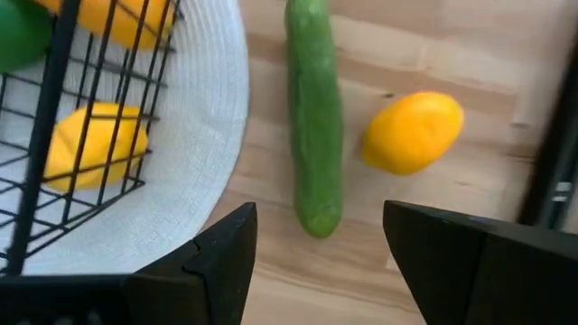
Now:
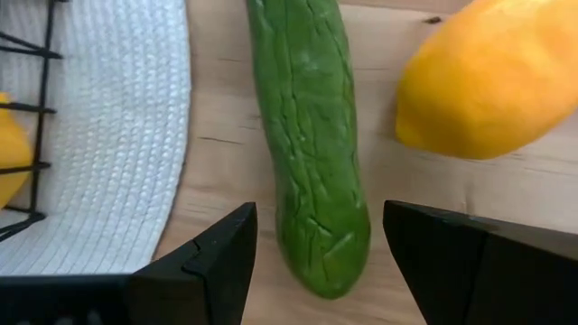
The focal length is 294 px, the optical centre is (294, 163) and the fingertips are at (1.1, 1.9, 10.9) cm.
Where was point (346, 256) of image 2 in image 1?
[330, 217]
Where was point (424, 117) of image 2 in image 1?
[375, 153]
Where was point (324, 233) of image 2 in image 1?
[321, 204]
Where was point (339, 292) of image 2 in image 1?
[324, 235]
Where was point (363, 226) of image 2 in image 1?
[339, 203]
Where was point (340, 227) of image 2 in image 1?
[328, 203]
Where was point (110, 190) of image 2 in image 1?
[188, 170]
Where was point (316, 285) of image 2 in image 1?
[314, 230]
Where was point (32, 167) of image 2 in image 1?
[148, 153]
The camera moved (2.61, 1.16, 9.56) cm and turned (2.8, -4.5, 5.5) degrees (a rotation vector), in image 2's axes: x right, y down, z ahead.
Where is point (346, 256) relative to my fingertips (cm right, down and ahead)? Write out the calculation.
In image 1: (330, 217)
Lens distortion: small
Without the rotation = (330, 217) rotated by (-2.8, 4.5, -5.5) degrees = (360, 228)
Parallax in y = 228 - 256 = -28 px
Pixels from centre = 228 - 163 = 65 px
Depth = (focal length · move down - pixels from centre · move ahead) / parallax = (294 · 1.16 - 65 · 9.56) / (-28) = (341.04 - 621.4) / (-28) = -280.36 / (-28) = 10.0 cm
Right of the camera = (x - centre x) · depth / focal length = (346 - 294) · 10.0 / 294 = 1.8 cm
Down from the camera = (y - centre y) · depth / focal length = (256 - 163) · 10.0 / 294 = 3.2 cm
Offset = (right, down, depth) - fingertips = (1.8, 3.2, 10.0) - (1.1, 1.9, 10.9) = (0.7, 1.3, -0.9) cm
Would the fingertips close on that exact spot? yes
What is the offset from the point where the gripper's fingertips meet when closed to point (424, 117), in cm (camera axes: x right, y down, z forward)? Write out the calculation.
In image 1: (375, 153)
Lens distortion: small
Without the rotation = (375, 153) rotated by (-2.8, 4.5, -5.5) degrees = (400, 158)
Parallax in y = 158 - 117 = 41 px
Pixels from centre = 158 - 163 = -5 px
Depth = (focal length · move down - pixels from centre · move ahead) / parallax = (294 · 1.16 - (-5) · 9.56) / 41 = (341.04 - (-47.8)) / 41 = 388.84 / 41 = 9.5 cm
Right of the camera = (x - centre x) · depth / focal length = (424 - 294) · 9.5 / 294 = 4.2 cm
Down from the camera = (y - centre y) · depth / focal length = (117 - 163) · 9.5 / 294 = -1.5 cm
Offset = (right, down, depth) - fingertips = (4.2, -1.5, 9.5) - (1.1, 1.9, 10.9) = (3.1, -3.4, -1.4) cm
Would the fingertips close on that exact spot? no
